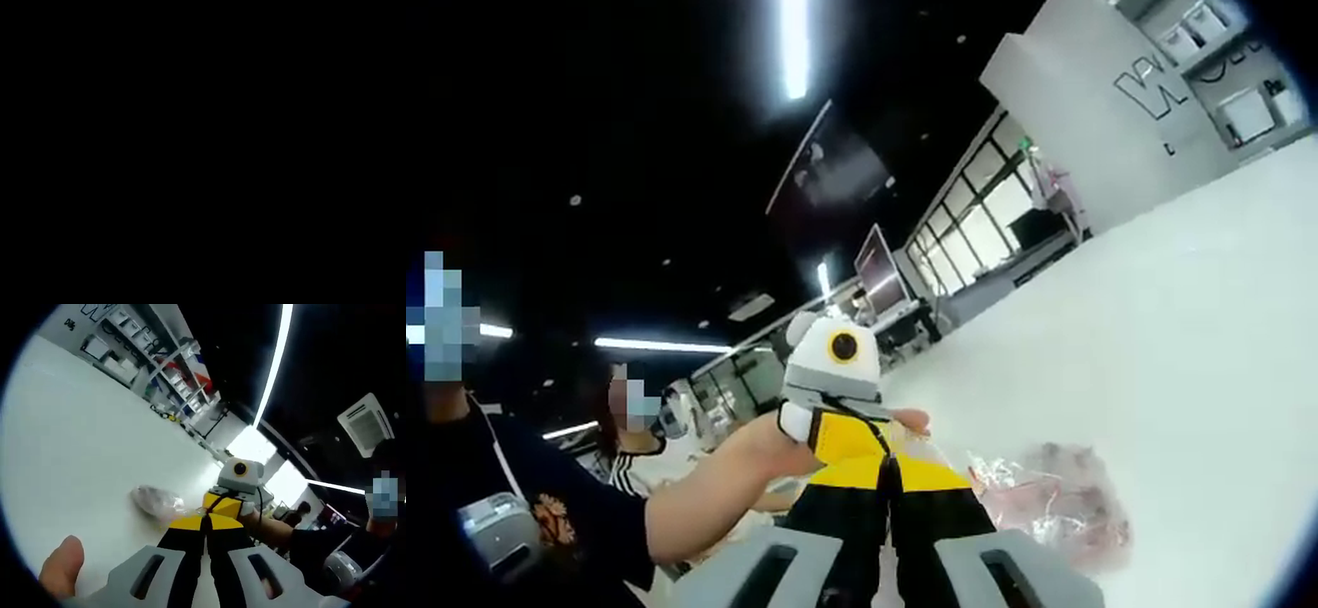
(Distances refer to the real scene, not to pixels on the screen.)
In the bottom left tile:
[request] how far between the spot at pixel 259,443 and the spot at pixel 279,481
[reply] ~1.74 metres
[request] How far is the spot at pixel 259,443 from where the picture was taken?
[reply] ~5.14 metres
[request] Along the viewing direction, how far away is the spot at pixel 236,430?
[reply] ~5.39 metres
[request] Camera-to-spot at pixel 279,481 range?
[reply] ~4.78 metres
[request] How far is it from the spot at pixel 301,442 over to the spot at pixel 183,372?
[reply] ~4.24 metres
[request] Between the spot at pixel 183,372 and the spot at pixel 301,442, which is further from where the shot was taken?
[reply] The spot at pixel 301,442
